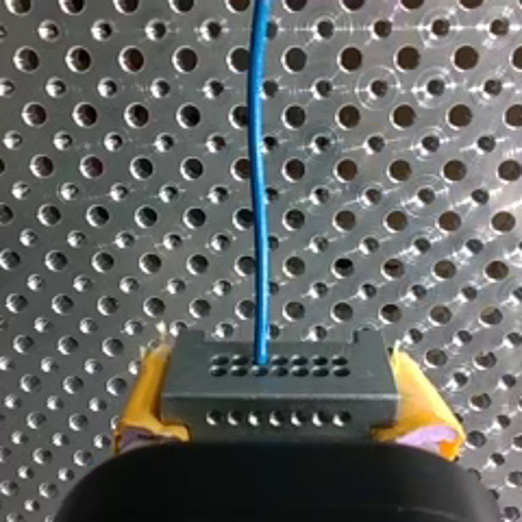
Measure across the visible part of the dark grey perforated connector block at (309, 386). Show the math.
Actual span: about 4.0 cm
Endpoints: (166, 385), (394, 387)
Span in the image = sqrt((394 - 166)^2 + (387 - 385)^2) = 228 px
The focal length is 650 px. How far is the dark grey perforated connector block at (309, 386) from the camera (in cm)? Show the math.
Depth = focal length * actual span / span in the image = 650 * 4.0 / 228 = 11.4 cm
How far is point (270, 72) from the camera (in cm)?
23.9
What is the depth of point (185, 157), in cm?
25.4
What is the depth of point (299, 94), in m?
0.24
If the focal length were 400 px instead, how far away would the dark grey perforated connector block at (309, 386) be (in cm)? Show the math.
Depth = focal length * actual span / span in the image = 400 * 4.0 / 228 = 7.0 cm
